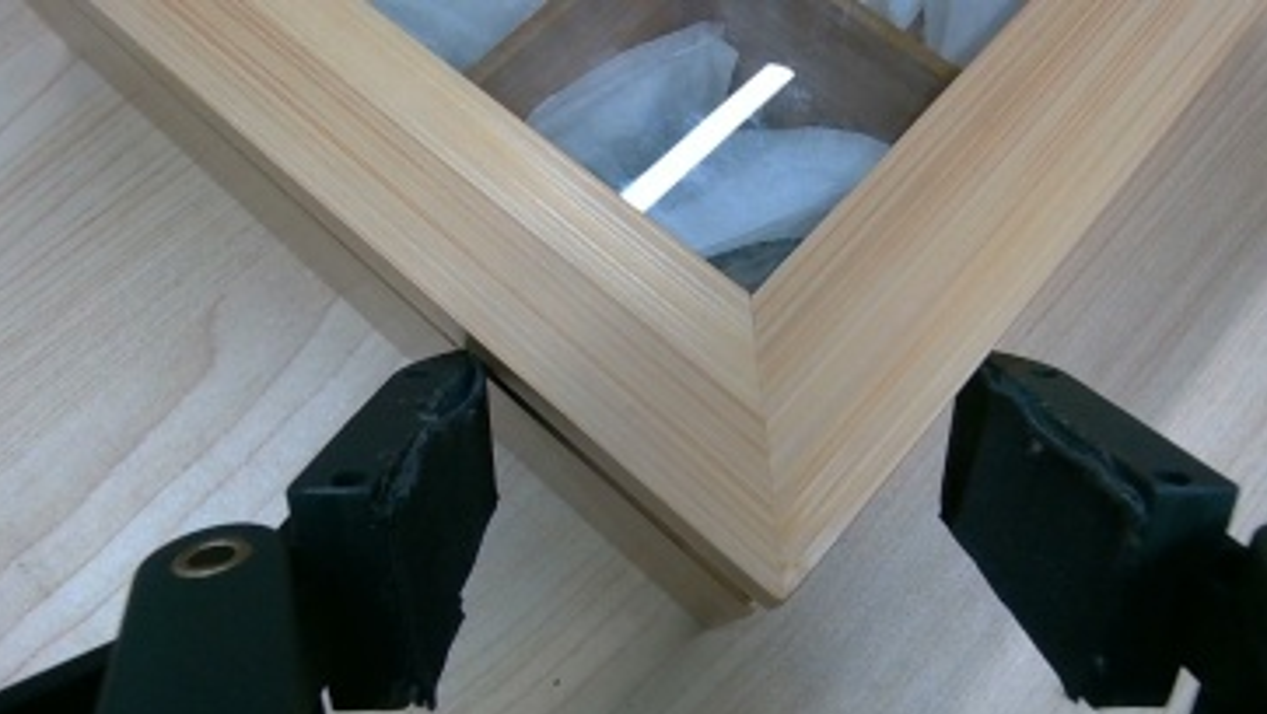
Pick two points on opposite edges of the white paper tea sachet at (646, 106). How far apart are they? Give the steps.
True size: about 1.7 cm
Edges: (614, 57), (673, 145)
Size in the image = sqrt((673 - 614)^2 + (145 - 57)^2) = 106 px
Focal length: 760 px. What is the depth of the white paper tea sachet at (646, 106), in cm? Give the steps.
Distance from the camera = focal length * true size / size in the image = 760 * 1.7 / 106 = 12.2 cm
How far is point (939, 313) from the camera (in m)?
0.10
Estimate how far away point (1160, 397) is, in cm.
17.7
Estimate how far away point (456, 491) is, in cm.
8.8
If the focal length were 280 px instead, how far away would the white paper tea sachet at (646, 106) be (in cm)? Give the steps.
Distance from the camera = focal length * true size / size in the image = 280 * 1.7 / 106 = 4.5 cm
